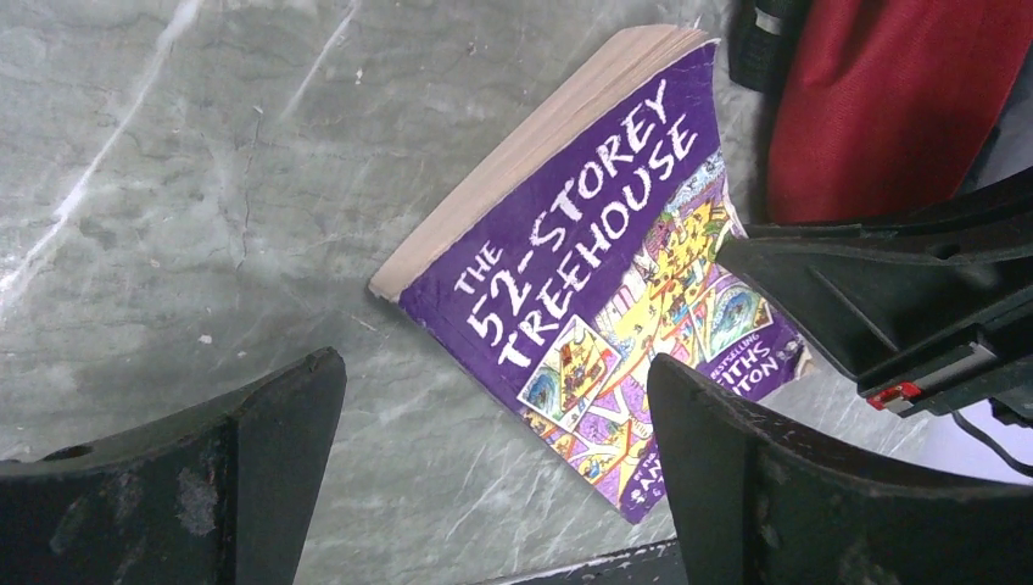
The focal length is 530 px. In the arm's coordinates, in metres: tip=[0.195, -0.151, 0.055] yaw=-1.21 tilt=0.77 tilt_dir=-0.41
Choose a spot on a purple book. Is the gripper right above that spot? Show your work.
Purple book: at (579, 285)
Spot straight below the gripper: (450, 324)
Error right in the image ≈ 0.052 m
Error up in the image ≈ 0.004 m
Image right, in the arm's axes = (cos(yaw), sin(yaw)) = (cos(-1.21), sin(-1.21)) = (0.353, -0.936)
Image up, in the arm's axes = (-sin(yaw), cos(yaw)) = (0.936, 0.353)
Move = error right × image right + error up × image up = 0.052 × (0.353, -0.936) + 0.004 × (0.936, 0.353) = (0.022, -0.047) m
Target = tip + move = (0.195, -0.151) + (0.022, -0.047) = (0.217, -0.198) m
Length of the move = √(0.022² + (-0.047)²) = 0.052 m
Lined up (within 0.02 m)? 0.052 ≥ 0.02, so no
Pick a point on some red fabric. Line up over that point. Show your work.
Red fabric: at (905, 63)
Spot straight below the gripper: (450, 324)
Error right in the image ≈ 0.199 m
Error up in the image ≈ 0.084 m
Image right, in the arm's axes = (cos(yaw), sin(yaw)) = (cos(-1.21), sin(-1.21)) = (0.353, -0.936)
Image up, in the arm's axes = (-sin(yaw), cos(yaw)) = (0.936, 0.353)
Move = error right × image right + error up × image up = 0.199 × (0.353, -0.936) + 0.084 × (0.936, 0.353) = (0.149, -0.157) m
Target = tip + move = (0.195, -0.151) + (0.149, -0.157) = (0.344, -0.308) m
Length of the move = √(0.149² + (-0.157)²) = 0.216 m
Lined up to begin with (within 0.02 m)? 0.216 ≥ 0.02, so no
